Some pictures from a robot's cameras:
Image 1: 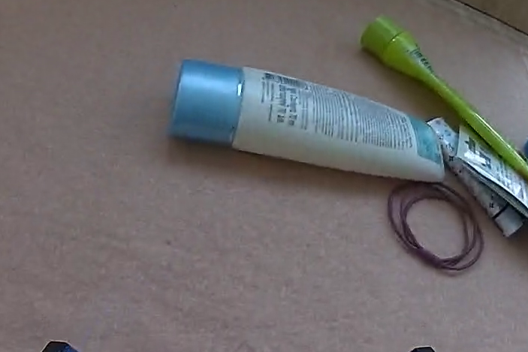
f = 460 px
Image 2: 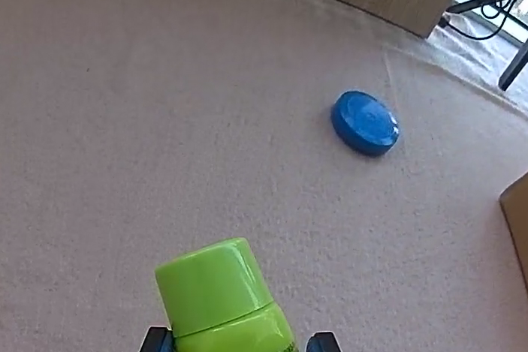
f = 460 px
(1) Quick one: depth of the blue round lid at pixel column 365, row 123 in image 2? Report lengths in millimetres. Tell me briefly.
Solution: Depth: 298mm.
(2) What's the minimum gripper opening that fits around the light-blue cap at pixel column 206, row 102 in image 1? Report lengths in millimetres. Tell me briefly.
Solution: About 29mm.
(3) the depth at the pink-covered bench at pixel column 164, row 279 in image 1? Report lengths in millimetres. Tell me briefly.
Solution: Maybe 176mm.
